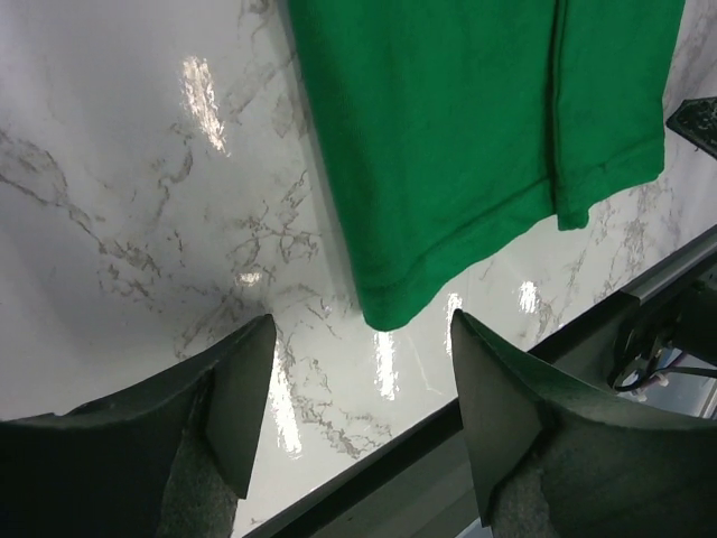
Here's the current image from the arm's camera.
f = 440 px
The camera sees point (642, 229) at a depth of 30.9 cm.
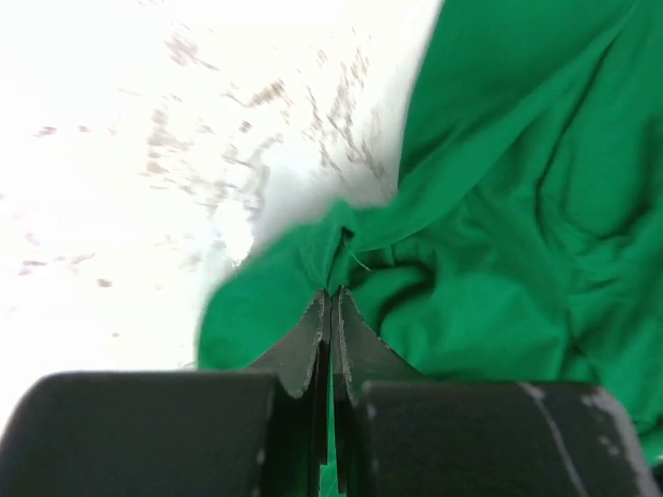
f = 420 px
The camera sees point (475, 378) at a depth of 24.7 cm.
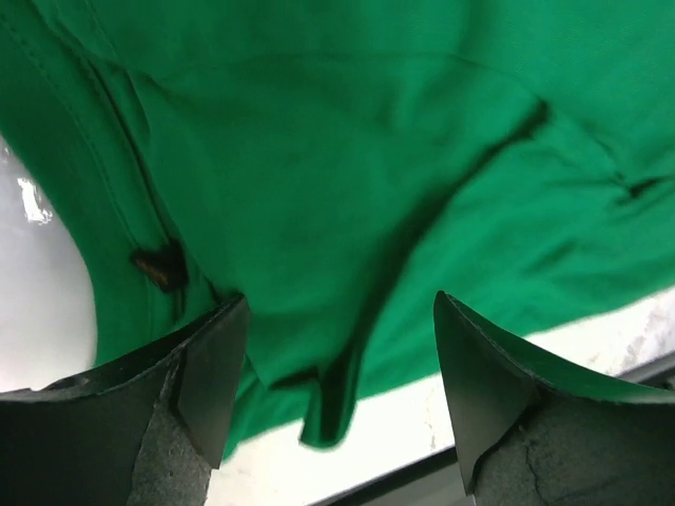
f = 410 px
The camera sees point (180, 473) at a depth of 8.9 cm.
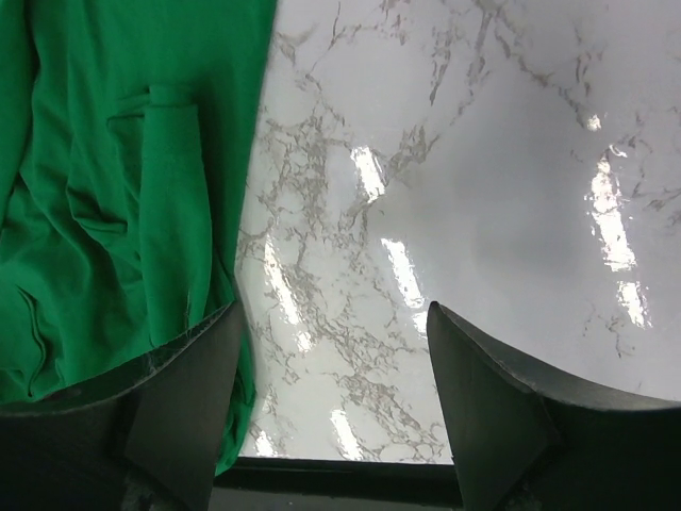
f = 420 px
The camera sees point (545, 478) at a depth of 6.6 cm.
